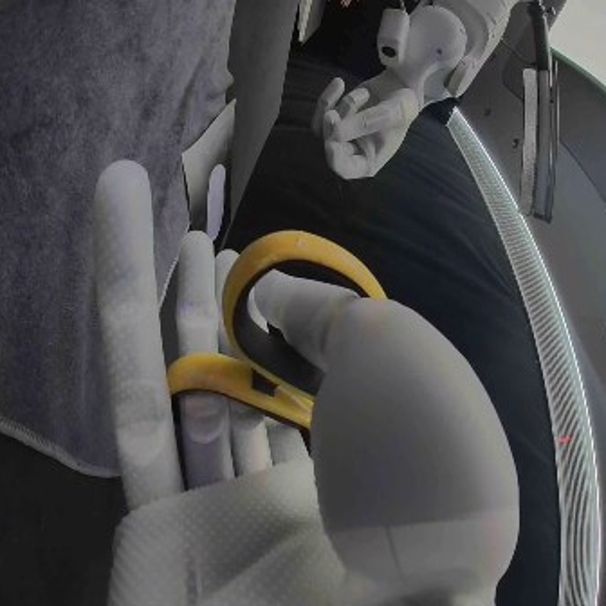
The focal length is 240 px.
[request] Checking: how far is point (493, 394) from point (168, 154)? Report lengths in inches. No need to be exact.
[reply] 49 inches
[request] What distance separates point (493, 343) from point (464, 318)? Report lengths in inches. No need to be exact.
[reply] 8 inches
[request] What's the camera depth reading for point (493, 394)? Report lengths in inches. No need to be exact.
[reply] 34 inches
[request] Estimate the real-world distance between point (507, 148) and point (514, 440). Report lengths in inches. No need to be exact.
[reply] 64 inches
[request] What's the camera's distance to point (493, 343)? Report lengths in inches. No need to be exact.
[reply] 38 inches
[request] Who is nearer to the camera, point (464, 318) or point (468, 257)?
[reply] Point (464, 318)
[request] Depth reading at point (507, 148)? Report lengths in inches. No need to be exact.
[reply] 51 inches
